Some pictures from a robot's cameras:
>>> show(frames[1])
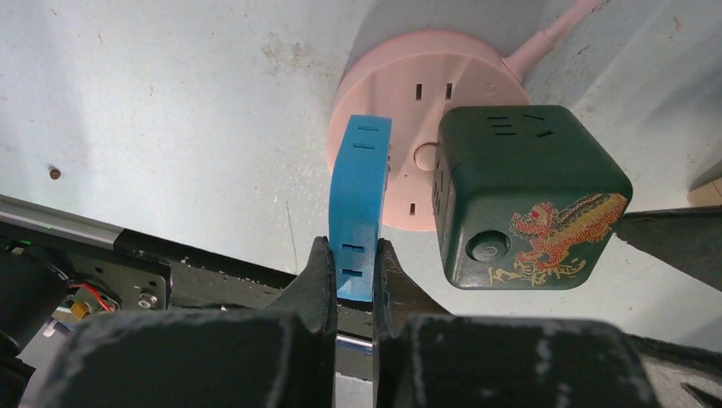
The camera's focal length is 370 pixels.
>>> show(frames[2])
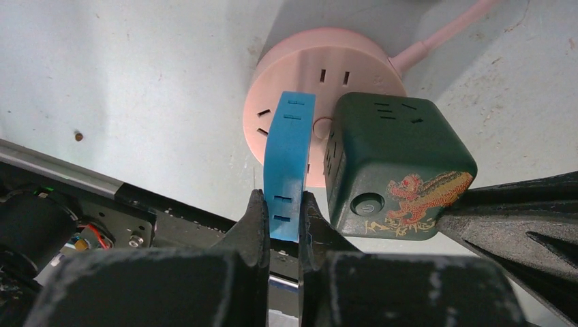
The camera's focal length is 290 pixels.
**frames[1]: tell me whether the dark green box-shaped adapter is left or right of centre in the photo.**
right

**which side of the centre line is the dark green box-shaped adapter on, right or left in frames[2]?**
right

